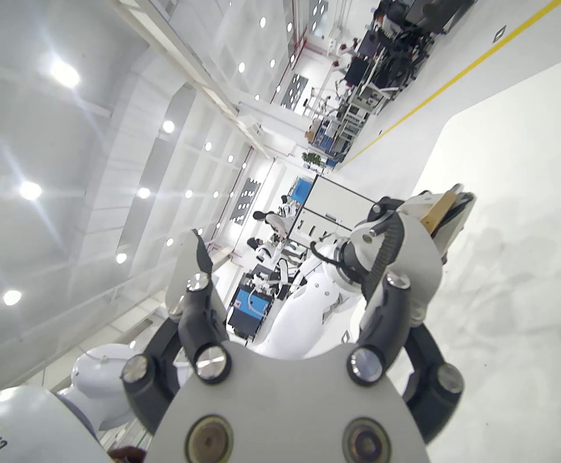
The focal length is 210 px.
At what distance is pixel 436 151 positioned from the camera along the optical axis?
516 millimetres

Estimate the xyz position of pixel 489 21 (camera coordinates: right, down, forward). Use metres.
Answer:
(1.884, -1.829, 1.729)

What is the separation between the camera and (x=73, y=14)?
1.886m

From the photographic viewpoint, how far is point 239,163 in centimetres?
635.2

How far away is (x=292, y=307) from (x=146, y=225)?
4646mm

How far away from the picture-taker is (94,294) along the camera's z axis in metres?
3.542

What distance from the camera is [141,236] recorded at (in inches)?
160.22

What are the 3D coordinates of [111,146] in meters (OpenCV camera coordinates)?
(-2.507, -1.056, 2.906)

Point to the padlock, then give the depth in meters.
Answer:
[439,209], 0.145 meters

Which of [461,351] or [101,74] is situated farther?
[101,74]

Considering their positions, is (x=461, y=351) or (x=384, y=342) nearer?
(x=384, y=342)

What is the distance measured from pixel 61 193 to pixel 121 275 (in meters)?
2.039

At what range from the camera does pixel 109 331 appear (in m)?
3.868

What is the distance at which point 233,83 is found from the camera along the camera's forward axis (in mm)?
4490

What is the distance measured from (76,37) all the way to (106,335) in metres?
4.706

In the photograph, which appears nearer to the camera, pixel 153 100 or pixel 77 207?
pixel 77 207

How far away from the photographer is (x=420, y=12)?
8.380 feet

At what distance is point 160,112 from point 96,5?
148.8 centimetres
